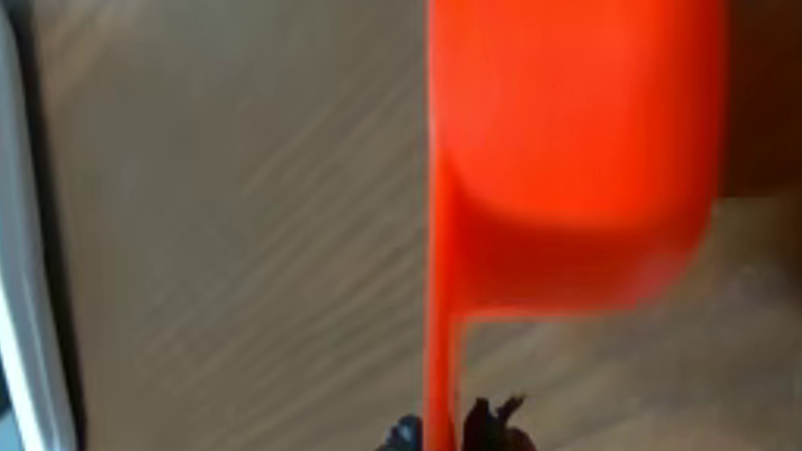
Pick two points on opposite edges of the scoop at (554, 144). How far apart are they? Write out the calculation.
Real span ≈ 3.0 cm
Opposite edges: (430, 143), (719, 147)
Span in the image = √((719 − 430)² + (147 − 143)²) = 289 px
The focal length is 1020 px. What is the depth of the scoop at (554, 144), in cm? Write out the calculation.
Distance = focal length × real span ÷ span in the image = 1020 × 3.0 ÷ 289 = 10.6 cm
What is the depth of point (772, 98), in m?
0.147
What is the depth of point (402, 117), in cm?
20.7
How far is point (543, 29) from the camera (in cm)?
9.6
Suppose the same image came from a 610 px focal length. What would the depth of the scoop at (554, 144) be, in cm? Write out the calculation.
Distance = focal length × real span ÷ span in the image = 610 × 3.0 ÷ 289 = 6.3 cm
